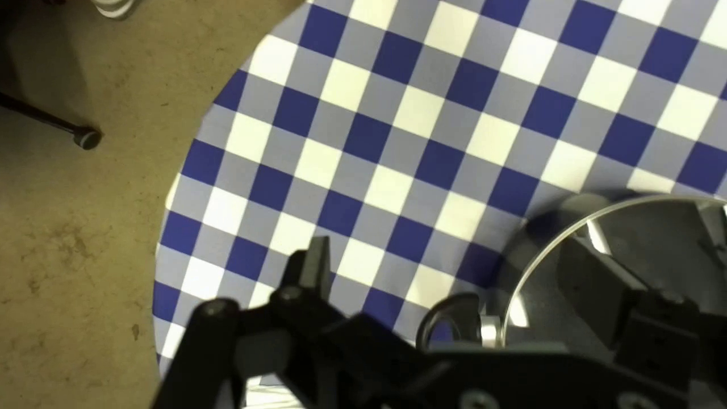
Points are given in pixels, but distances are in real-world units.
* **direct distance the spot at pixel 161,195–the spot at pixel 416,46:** 4 feet.
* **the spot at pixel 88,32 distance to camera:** 4 feet.
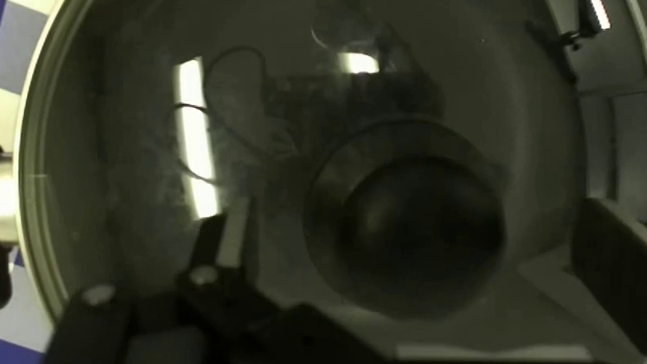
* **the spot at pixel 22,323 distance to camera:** 1 foot.
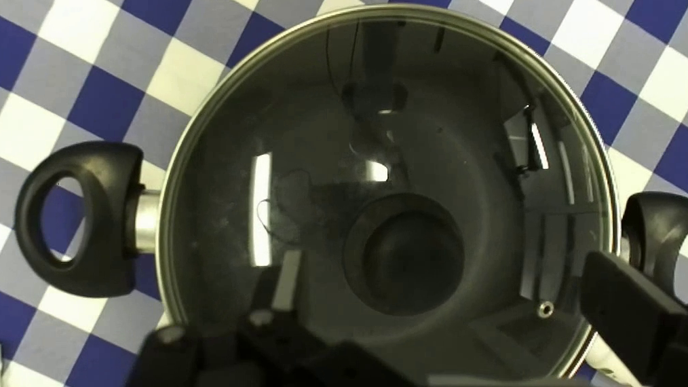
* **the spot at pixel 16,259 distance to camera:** 1 foot.
